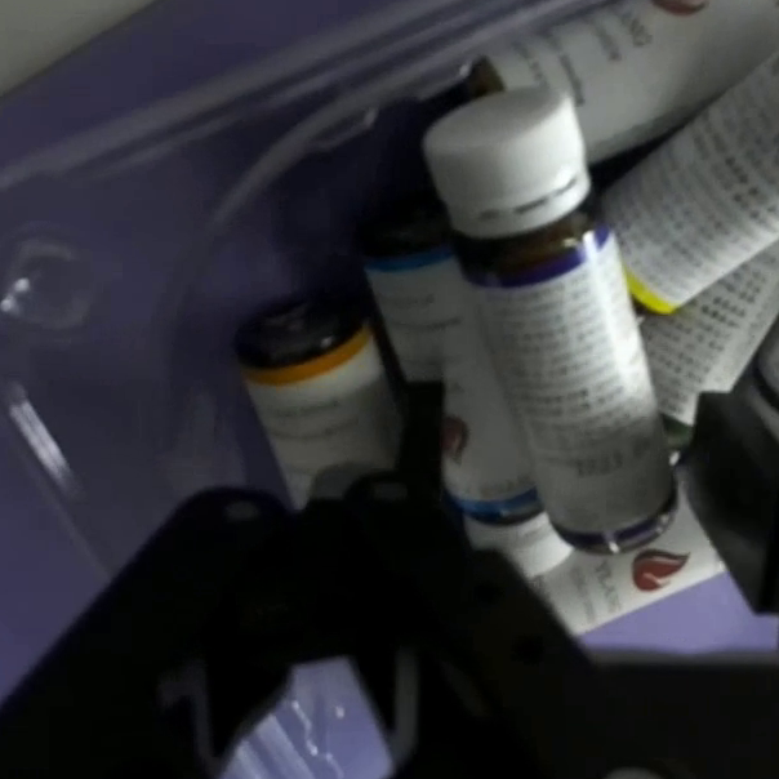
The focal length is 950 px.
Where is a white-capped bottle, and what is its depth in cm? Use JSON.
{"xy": [506, 145], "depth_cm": 12.3}
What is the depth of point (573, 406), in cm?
14.3
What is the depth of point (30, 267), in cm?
16.4
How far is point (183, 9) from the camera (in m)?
0.15
